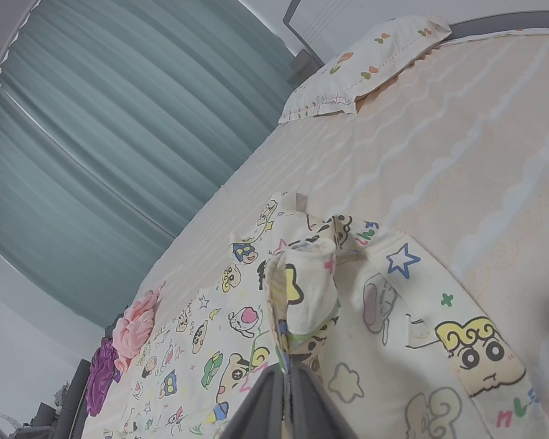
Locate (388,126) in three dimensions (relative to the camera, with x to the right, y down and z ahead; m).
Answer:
(0.164, -0.140, 0.287)

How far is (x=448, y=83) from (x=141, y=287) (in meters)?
1.769

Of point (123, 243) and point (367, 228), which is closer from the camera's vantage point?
point (367, 228)

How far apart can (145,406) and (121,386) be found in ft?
0.997

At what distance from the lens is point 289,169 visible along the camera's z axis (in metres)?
0.485

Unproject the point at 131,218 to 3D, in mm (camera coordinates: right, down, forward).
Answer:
(-1179, -40, 1603)

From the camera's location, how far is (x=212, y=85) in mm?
1391

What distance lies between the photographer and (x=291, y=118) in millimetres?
943

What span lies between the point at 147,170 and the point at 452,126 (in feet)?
5.811

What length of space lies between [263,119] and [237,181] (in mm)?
815

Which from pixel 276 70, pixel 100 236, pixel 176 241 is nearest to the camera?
pixel 176 241

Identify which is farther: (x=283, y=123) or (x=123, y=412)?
(x=283, y=123)

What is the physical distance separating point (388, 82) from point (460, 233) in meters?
0.466

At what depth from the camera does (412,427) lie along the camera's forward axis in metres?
0.057

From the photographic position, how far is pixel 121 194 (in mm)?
1524

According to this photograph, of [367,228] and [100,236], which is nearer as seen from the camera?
[367,228]

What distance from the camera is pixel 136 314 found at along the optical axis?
550 mm

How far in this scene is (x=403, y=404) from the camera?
6.9cm

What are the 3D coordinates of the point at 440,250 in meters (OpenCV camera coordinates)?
(0.111, 0.017, 0.121)

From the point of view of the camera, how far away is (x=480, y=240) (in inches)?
4.03

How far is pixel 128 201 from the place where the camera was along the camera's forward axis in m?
1.554

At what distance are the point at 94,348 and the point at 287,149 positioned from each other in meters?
2.810

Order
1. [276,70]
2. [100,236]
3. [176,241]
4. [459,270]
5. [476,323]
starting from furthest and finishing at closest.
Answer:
[100,236]
[276,70]
[176,241]
[459,270]
[476,323]
